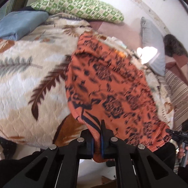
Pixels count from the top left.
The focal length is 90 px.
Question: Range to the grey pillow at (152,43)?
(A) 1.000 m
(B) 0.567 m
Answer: B

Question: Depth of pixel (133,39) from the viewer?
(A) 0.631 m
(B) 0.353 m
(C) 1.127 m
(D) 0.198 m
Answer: A

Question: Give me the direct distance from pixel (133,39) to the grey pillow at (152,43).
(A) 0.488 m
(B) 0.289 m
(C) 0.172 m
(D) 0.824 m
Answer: C

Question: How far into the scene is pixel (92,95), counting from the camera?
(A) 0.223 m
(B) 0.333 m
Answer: A

